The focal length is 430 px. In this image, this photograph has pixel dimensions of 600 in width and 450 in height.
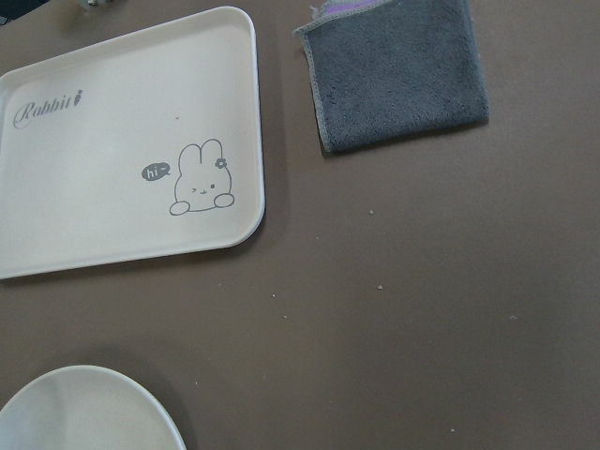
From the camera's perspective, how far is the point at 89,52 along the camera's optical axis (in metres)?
0.437

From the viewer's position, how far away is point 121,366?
351 millimetres

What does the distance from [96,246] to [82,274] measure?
0.027 m

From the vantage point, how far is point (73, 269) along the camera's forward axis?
0.387 metres

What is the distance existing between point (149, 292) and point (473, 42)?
319mm

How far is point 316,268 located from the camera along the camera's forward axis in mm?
322

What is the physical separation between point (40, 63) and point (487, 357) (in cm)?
49.7

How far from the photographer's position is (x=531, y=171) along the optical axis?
294mm

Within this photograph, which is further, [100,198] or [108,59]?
[108,59]

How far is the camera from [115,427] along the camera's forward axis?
336 millimetres

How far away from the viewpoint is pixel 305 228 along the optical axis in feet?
1.090

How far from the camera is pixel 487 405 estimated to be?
0.270m

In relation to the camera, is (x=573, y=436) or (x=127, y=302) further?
(x=127, y=302)

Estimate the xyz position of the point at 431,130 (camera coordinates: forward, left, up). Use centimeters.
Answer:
(32.1, -9.7, 6.9)

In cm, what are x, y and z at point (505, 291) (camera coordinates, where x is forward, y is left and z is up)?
(28.2, -13.3, -4.4)

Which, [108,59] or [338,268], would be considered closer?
[338,268]

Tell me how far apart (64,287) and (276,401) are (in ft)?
0.720

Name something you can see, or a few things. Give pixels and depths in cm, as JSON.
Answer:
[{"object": "folded grey cloth", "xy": [399, 70], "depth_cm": 32.9}]
